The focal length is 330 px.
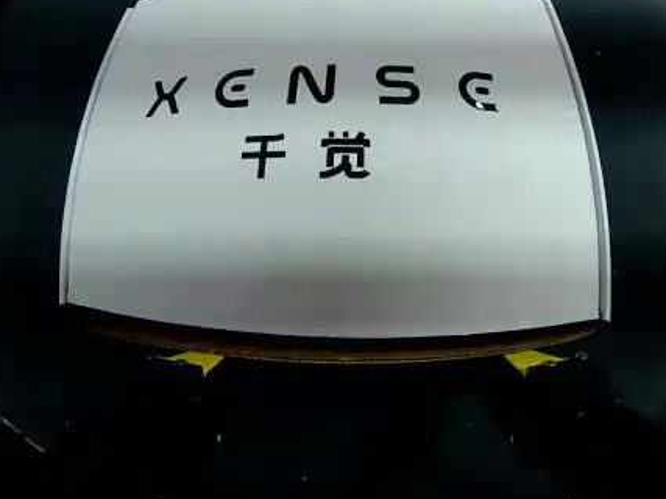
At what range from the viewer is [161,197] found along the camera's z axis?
0.09 meters

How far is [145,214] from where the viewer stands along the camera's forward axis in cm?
8.8

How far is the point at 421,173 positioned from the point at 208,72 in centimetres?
7.6

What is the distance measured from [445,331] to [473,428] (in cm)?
7.2

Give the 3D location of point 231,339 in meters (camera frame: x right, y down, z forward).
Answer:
(-0.030, 0.027, 0.092)

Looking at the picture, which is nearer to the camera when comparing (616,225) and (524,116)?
(524,116)

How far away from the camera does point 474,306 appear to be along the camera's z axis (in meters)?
0.08

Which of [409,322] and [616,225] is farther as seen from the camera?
[616,225]

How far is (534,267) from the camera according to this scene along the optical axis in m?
0.08

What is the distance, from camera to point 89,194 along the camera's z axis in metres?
0.09

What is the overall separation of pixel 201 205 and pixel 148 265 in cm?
2.5

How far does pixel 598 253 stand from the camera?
78mm

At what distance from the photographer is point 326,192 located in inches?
3.30

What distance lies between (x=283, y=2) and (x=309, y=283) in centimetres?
9.7

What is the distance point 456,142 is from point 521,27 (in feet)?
0.20

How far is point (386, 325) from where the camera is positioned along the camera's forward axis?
0.08 meters

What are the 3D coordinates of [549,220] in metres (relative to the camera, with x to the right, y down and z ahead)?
(0.062, -0.007, 0.079)

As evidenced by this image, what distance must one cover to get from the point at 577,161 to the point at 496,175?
1.28 inches

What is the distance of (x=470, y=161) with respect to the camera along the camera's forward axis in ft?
0.27

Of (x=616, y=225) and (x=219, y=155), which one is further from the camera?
(x=616, y=225)

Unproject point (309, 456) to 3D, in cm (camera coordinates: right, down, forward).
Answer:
(-1.2, 8.9, 12.1)
